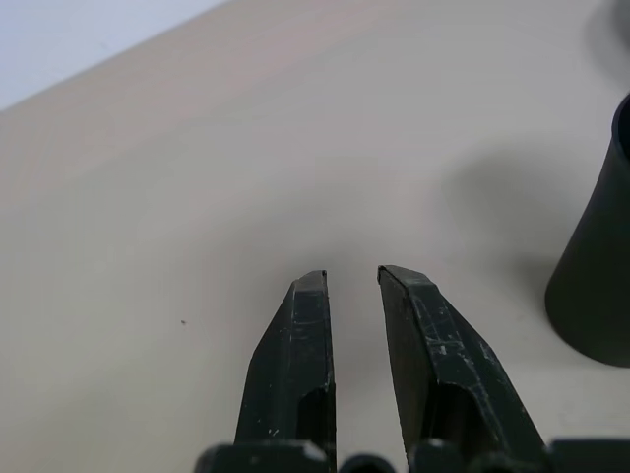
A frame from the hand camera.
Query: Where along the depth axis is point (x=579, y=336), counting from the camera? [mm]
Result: approx. 168 mm
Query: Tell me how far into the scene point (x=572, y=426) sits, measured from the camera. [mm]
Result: approx. 161 mm
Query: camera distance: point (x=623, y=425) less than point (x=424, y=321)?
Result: no
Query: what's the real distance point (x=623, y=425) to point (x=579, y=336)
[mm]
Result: approx. 37 mm
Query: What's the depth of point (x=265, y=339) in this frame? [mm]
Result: approx. 74 mm
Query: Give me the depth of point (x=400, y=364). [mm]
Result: approx. 80 mm
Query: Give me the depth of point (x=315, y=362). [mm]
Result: approx. 65 mm
